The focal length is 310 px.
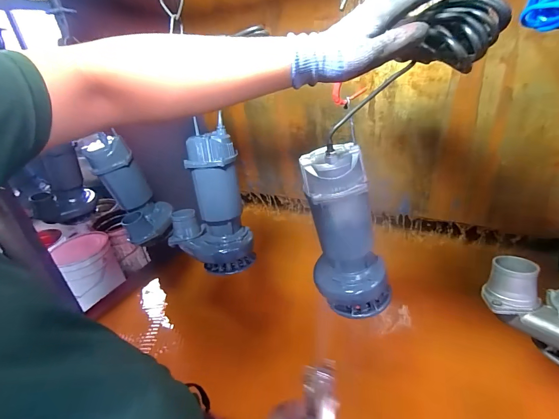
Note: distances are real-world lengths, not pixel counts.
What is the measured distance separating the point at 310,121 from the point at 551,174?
95.1 cm

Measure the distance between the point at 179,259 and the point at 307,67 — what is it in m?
1.504

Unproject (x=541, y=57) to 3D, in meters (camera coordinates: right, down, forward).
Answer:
(0.818, -0.474, 0.964)

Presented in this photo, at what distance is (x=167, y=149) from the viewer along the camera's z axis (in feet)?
4.596

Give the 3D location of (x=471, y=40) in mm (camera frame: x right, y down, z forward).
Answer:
(240, -211, 385)

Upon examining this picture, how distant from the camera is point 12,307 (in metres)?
0.239

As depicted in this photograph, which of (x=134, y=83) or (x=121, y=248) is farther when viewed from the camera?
(x=121, y=248)

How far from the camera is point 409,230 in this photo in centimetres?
171.3

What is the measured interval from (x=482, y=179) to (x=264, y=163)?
3.358ft

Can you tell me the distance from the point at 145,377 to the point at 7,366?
0.152 meters

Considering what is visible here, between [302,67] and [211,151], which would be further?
[211,151]

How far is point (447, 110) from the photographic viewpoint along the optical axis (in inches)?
46.44

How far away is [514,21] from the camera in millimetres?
953

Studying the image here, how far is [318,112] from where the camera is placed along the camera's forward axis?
143.3 centimetres

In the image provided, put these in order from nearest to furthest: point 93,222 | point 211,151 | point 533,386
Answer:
point 211,151 → point 533,386 → point 93,222

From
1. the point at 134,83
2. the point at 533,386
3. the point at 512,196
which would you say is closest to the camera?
the point at 134,83

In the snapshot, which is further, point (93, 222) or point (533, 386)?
point (93, 222)

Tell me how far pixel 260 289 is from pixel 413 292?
27.44 inches

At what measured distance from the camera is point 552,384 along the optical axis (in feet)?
3.048

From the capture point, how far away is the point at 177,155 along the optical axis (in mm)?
1407

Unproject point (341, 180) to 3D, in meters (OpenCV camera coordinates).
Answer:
(0.116, -0.055, 0.584)

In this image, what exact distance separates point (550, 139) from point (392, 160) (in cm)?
52.7

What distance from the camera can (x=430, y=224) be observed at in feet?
5.115
